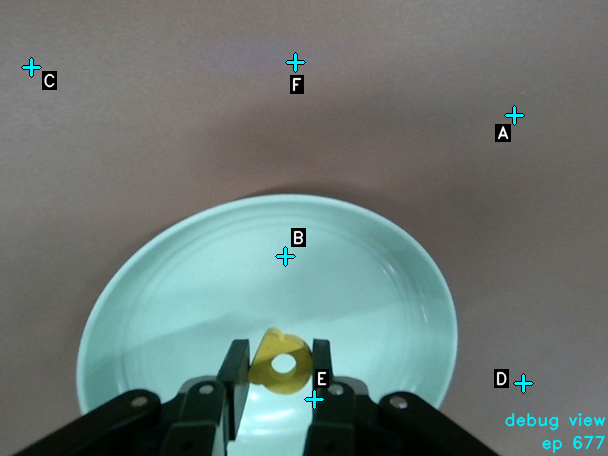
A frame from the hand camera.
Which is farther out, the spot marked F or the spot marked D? spot marked D
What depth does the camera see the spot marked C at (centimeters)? 15.5
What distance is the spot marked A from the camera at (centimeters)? 20.0
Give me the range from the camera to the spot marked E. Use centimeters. 12.2
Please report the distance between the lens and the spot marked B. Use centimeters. 19.3
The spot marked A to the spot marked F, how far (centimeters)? 12.3
